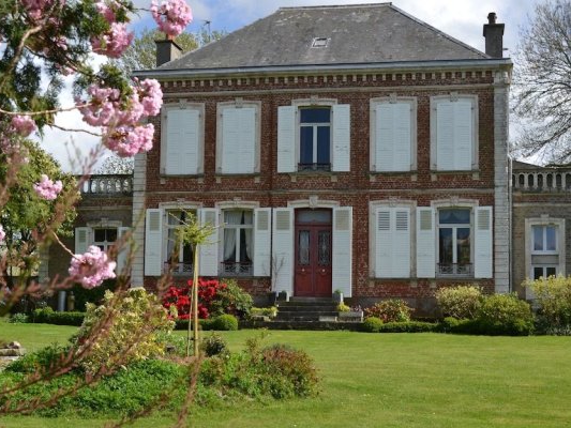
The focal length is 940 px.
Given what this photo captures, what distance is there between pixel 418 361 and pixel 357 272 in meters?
9.31

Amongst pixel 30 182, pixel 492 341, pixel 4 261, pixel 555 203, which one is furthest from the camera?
pixel 555 203

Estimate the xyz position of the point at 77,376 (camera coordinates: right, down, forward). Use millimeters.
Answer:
(-2145, 1676, 9656)

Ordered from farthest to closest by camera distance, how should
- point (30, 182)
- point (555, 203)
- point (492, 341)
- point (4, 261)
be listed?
point (555, 203), point (492, 341), point (30, 182), point (4, 261)

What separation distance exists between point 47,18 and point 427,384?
6.66m

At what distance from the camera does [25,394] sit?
29.5 feet

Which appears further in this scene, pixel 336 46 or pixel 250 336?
pixel 336 46

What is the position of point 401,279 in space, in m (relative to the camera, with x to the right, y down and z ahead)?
(2.75, 1.57, 22.43)

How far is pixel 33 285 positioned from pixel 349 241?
65.0 feet

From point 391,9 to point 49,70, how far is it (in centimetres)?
1922

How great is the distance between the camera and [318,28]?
80.9 feet

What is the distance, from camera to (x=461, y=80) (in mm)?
22479

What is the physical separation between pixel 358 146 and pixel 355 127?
0.45 metres

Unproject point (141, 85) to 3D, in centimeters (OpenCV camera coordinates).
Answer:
(-103, -93, 672)

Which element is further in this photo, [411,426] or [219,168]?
[219,168]

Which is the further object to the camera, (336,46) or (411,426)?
(336,46)

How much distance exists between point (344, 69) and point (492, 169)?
4.25 metres

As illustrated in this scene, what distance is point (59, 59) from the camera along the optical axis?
6601 mm

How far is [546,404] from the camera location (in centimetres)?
985

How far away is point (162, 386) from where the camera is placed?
950cm

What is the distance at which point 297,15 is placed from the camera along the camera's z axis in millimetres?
25530

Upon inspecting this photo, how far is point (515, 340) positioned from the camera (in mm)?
17102

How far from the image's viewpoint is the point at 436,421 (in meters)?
8.93
